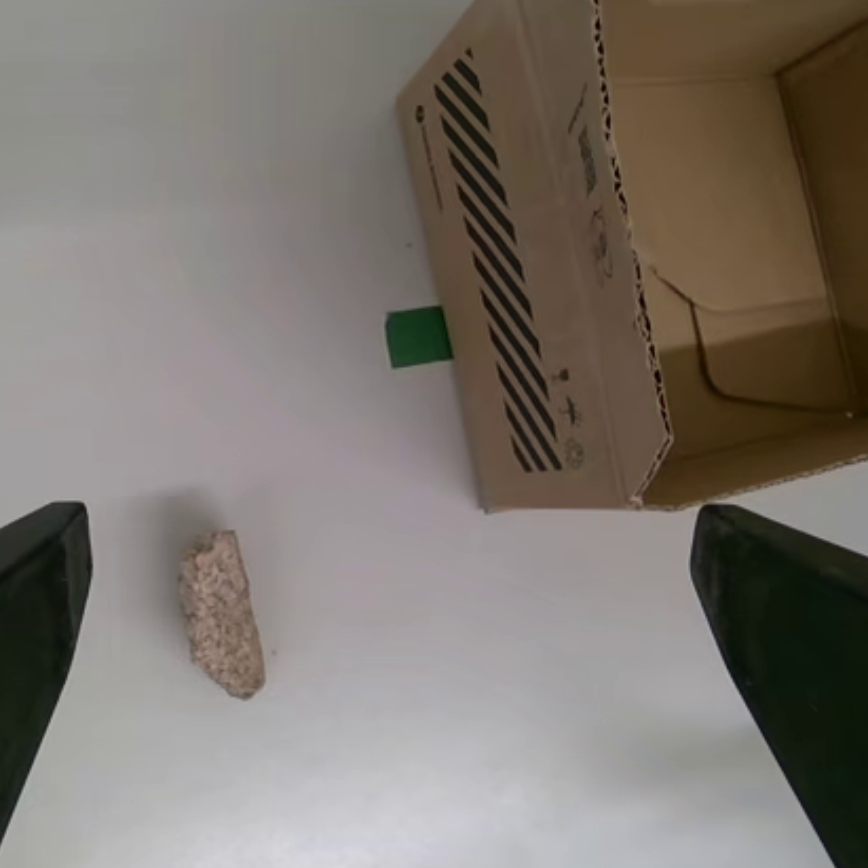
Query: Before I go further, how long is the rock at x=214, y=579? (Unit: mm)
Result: I'd guess 61 mm.
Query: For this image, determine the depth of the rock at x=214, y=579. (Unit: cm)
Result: 30.0 cm from the camera.
